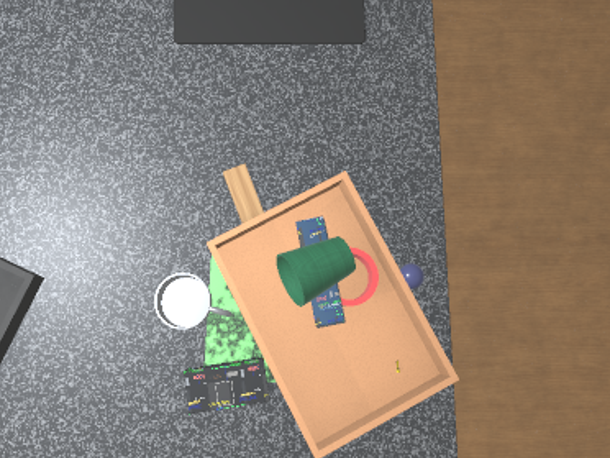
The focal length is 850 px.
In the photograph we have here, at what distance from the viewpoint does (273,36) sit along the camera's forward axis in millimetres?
1498

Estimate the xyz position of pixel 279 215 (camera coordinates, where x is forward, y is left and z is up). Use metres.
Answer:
(1.468, 0.044, 0.023)

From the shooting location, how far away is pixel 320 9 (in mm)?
1510

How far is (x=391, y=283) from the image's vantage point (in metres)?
1.48

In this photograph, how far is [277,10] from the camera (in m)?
1.50

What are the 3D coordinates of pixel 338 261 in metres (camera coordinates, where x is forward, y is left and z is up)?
(1.355, -0.053, -0.050)

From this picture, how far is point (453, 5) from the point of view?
2.35m

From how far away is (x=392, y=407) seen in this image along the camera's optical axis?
139.5cm

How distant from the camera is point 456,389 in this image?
7.358ft

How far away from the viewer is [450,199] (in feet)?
7.52

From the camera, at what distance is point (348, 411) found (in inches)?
57.08
